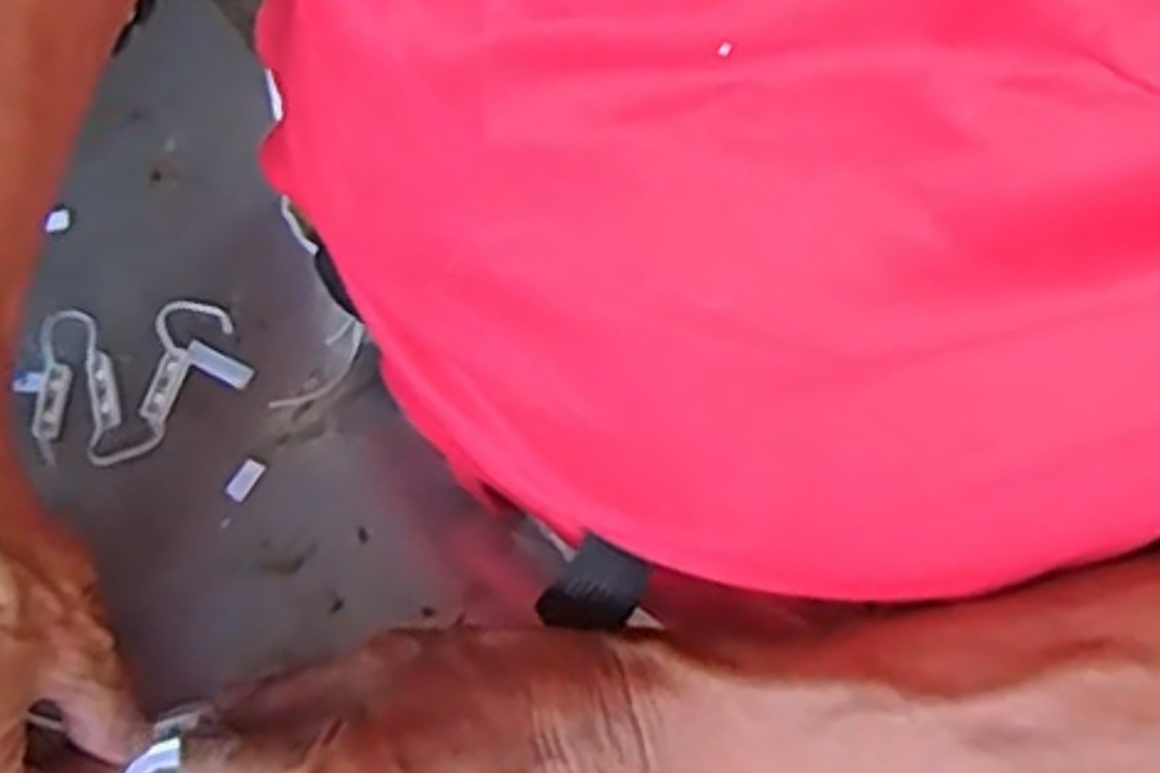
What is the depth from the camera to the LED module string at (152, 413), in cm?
48.3
